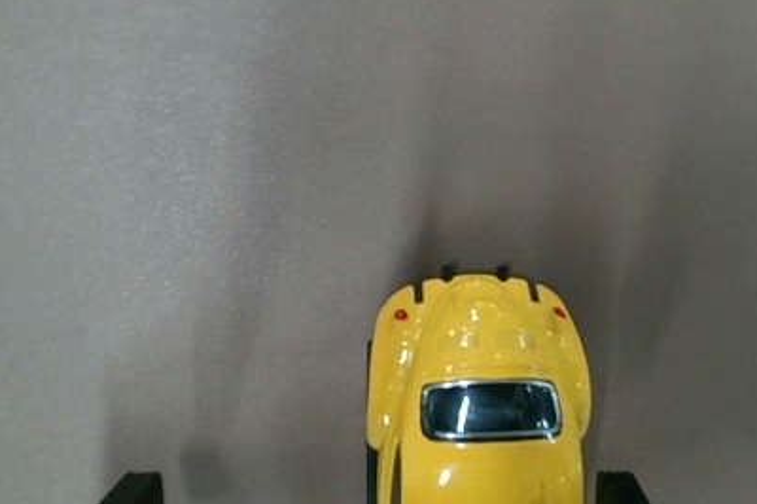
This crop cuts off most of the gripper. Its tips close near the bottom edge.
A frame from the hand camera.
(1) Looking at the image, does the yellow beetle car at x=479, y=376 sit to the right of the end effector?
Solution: Yes.
